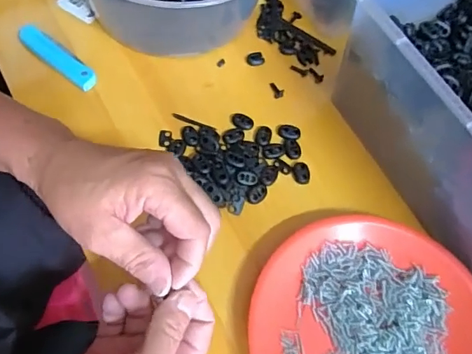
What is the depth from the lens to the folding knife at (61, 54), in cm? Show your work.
Opposite edges: (19, 28), (94, 86)
True size across the view: about 9.7 cm
Size in pixels = sqrt((94 - 19)^2 + (86 - 28)^2) = 95 px
Focal length: about 470 px
Distance = focal length * true size / size in pixels = 470 * 9.7 / 95 = 48.0 cm
